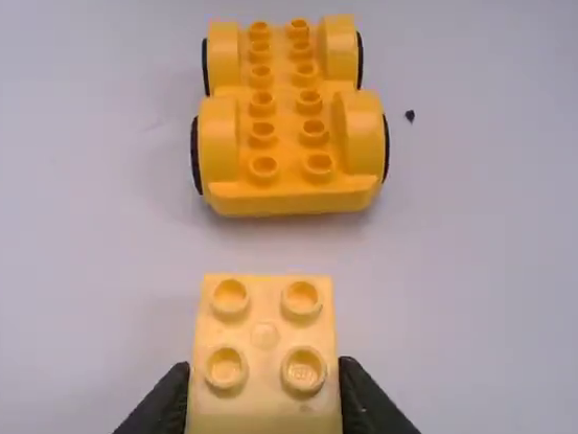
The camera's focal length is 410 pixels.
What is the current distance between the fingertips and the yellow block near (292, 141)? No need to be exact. 8 cm
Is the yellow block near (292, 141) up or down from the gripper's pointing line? up
